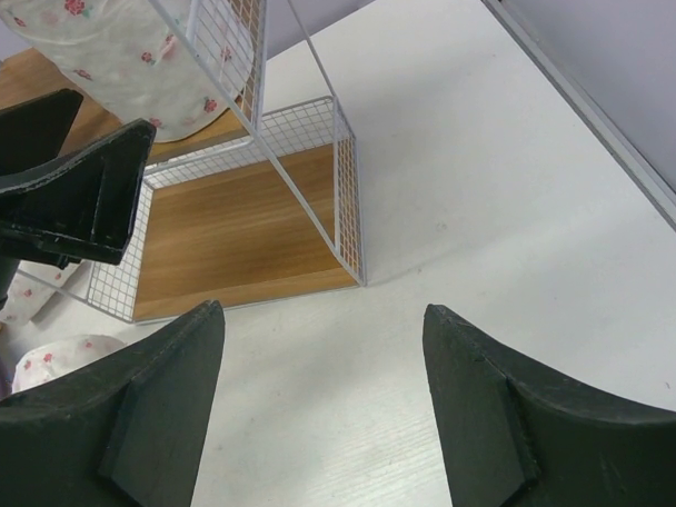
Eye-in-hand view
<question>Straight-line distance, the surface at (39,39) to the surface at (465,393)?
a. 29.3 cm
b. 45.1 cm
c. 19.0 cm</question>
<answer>a. 29.3 cm</answer>
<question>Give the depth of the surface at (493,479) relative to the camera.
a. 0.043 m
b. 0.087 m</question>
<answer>b. 0.087 m</answer>
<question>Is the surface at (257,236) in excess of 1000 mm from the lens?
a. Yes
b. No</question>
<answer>b. No</answer>
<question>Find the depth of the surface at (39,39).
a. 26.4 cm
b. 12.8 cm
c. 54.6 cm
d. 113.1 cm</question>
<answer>a. 26.4 cm</answer>
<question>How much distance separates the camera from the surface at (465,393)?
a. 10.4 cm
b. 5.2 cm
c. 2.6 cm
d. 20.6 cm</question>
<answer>a. 10.4 cm</answer>
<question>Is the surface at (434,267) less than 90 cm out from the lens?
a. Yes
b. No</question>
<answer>a. Yes</answer>
